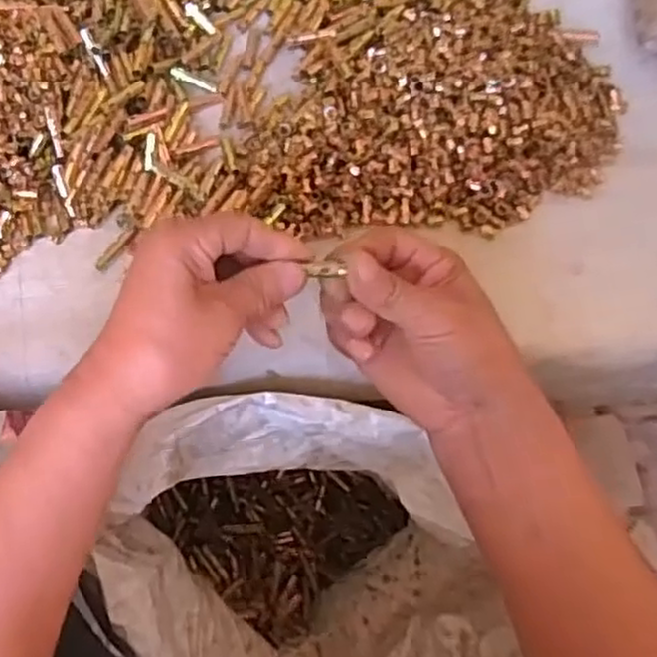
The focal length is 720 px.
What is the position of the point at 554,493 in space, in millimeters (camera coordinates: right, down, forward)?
(110, 83, 432)

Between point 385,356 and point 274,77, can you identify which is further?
point 274,77

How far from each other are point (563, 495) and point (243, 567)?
0.44 m

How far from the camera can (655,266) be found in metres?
0.58

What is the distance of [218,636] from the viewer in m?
0.59

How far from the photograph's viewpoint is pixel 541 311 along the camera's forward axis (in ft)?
1.86

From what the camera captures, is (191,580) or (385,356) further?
(191,580)

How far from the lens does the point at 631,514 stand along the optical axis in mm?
1087

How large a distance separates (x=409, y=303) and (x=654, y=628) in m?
0.19

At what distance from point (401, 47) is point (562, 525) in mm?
366

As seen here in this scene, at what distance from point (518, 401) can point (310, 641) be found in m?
0.44

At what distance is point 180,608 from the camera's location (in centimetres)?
53.4

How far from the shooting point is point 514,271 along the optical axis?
0.57m

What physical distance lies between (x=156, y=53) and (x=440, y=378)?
13.66 inches

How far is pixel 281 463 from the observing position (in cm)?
53.5

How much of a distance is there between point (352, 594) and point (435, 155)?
449 mm

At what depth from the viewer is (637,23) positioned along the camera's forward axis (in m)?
0.60

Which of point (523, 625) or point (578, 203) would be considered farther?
point (578, 203)

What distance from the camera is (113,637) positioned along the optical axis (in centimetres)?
47.0

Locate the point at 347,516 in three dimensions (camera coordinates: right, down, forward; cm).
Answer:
(1.0, 20.8, 87.7)

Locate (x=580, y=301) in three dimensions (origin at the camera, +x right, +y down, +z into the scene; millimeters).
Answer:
(169, -23, 572)
